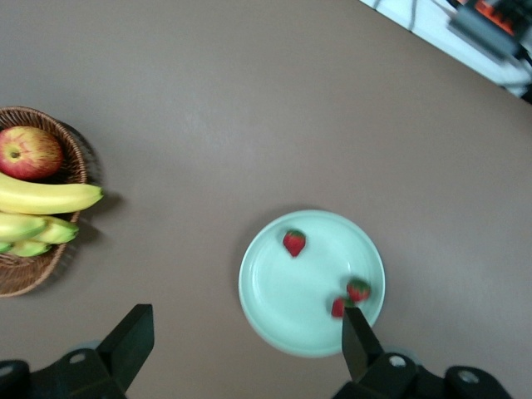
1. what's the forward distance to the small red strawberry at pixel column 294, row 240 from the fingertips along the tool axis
Approx. 0.277 m.
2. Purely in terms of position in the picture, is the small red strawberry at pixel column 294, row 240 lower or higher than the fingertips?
Higher.
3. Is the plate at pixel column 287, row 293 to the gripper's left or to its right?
Right.
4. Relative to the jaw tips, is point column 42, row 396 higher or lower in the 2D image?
Lower.
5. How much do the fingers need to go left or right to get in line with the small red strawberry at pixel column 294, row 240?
Right: 0.045 m.
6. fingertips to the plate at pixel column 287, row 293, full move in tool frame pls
Right: 0.036 m, down: 0.092 m and forward: 0.289 m.
